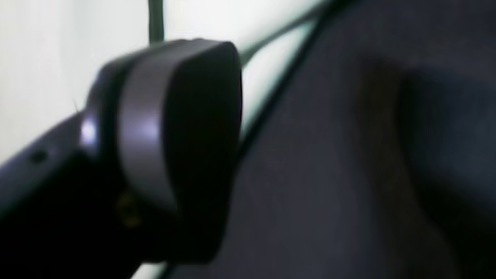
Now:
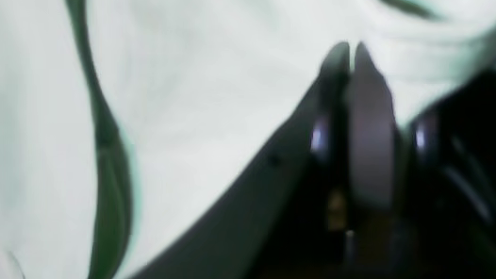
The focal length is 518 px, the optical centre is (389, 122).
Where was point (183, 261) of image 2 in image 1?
on the gripper
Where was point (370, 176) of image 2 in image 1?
moved
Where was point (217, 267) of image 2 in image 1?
on the gripper
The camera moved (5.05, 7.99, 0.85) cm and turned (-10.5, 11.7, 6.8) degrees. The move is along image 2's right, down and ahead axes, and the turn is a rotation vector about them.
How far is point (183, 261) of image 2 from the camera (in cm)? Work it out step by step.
Match in image 1: it moves with the camera, so can't triangulate
Depth by eye ~ 6.3 cm
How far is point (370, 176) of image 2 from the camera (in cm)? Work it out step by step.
Match in image 1: it moved, so can't triangulate
Depth by eye ~ 9.3 cm
